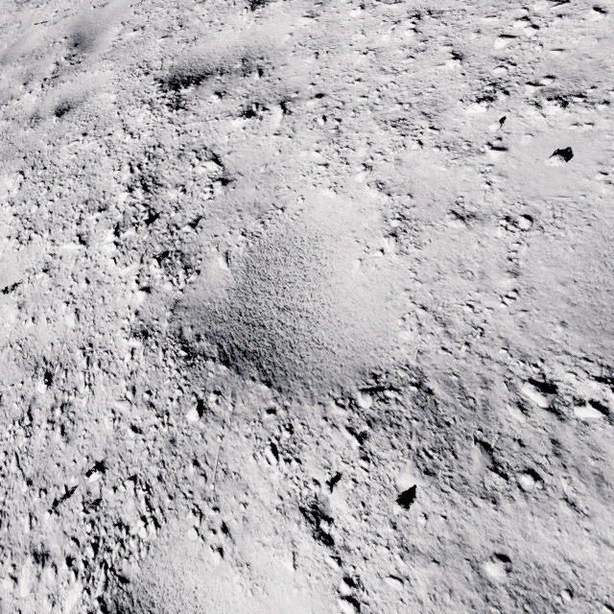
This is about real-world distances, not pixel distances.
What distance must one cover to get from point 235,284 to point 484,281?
41.3 inches

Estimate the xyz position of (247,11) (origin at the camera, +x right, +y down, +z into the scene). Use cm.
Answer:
(-48, -239, 247)

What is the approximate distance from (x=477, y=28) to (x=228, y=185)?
1.53m

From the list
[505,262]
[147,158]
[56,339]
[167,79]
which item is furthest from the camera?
[167,79]

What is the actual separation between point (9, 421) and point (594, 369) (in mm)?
2529

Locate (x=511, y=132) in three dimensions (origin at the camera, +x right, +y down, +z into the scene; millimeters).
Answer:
(878, -746, 1315)

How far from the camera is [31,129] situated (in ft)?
9.31

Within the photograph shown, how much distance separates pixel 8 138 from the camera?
2912 millimetres

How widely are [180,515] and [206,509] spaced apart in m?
0.11

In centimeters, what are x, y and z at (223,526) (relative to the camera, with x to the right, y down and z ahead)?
(-30, 78, 110)

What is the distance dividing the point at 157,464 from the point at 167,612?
18.5 inches

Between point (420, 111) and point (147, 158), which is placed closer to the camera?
point (420, 111)

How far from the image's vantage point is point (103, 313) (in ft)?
5.46

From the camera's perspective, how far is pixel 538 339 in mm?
1014

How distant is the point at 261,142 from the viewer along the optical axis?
5.83 feet

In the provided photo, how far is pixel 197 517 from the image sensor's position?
1136 mm

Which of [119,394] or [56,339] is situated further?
[56,339]

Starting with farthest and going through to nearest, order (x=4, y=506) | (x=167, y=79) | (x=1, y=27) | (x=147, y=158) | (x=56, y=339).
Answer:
(x=1, y=27), (x=167, y=79), (x=147, y=158), (x=56, y=339), (x=4, y=506)

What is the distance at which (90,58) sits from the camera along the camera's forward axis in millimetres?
3125

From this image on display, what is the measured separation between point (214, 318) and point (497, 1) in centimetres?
221

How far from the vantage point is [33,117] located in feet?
9.64

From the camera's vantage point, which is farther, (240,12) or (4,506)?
(240,12)

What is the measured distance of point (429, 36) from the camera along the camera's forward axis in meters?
1.67
